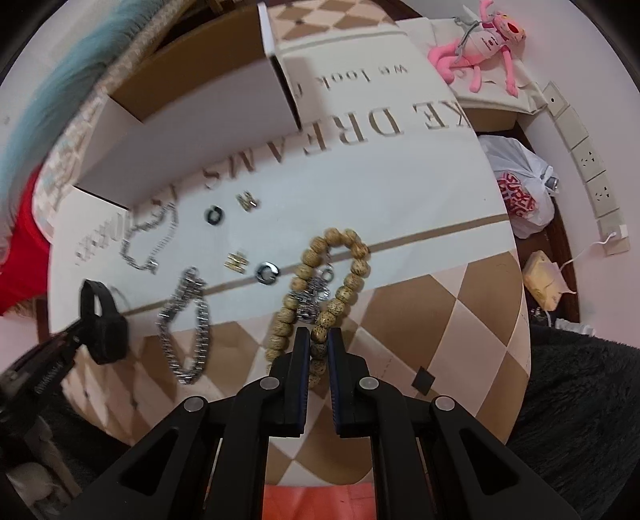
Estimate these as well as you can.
For this image, determine the depth of the spot at (227, 136). No need to be exact.
=> Approx. 14 cm.
Give me the depth of the spot at (274, 215). No need to be exact.
=> Approx. 15 cm.
What's the range from the camera to the spot at (328, 320)? No need to be exact.
=> Approx. 13 cm.
What's the as-the-crow-flies distance from the spot at (328, 320) to the spot at (274, 215)? No need to be exact.
=> Approx. 7 cm.
I want to know how far the spot at (129, 379) is from the camera. No need to be exact.
=> Approx. 16 cm.
